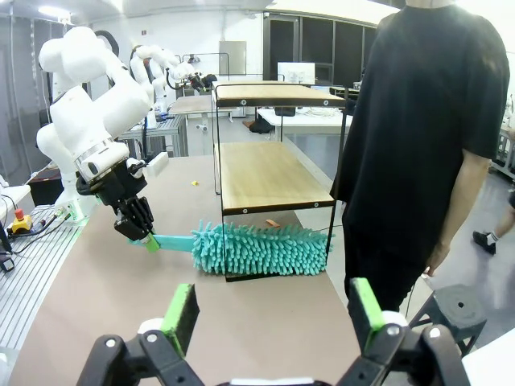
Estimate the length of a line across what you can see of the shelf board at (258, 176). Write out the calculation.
Real size: about 18.6 cm
Endpoints: (222, 179), (310, 174)
Apparent size = sqrt((310 - 222)^2 + (179 - 174)^2) = 88 px
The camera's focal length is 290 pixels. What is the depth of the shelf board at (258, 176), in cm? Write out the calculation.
Distance from the camera = focal length * real size / apparent size = 290 * 18.6 / 88 = 61.3 cm
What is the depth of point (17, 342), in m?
0.531
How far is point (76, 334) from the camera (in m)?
0.421
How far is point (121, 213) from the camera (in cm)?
47.5
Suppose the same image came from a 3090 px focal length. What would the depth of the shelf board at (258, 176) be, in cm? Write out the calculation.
Distance from the camera = focal length * real size / apparent size = 3090 * 18.6 / 88 = 653.1 cm
